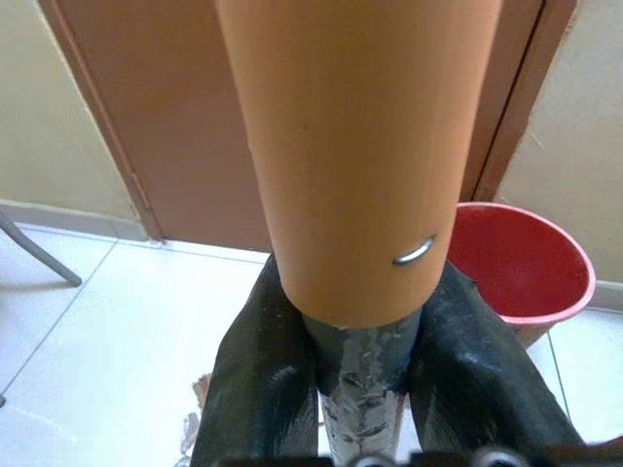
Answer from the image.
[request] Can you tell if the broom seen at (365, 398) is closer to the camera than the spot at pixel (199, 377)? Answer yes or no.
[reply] yes
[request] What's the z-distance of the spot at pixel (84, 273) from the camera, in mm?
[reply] approx. 1035 millimetres
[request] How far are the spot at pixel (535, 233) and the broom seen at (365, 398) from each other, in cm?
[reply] approx. 75.8 centimetres
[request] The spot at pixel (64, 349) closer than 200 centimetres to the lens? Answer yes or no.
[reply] yes
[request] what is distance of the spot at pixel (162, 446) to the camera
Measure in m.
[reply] approx. 0.762 metres
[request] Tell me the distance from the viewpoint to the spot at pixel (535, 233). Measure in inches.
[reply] approx. 28.3 inches
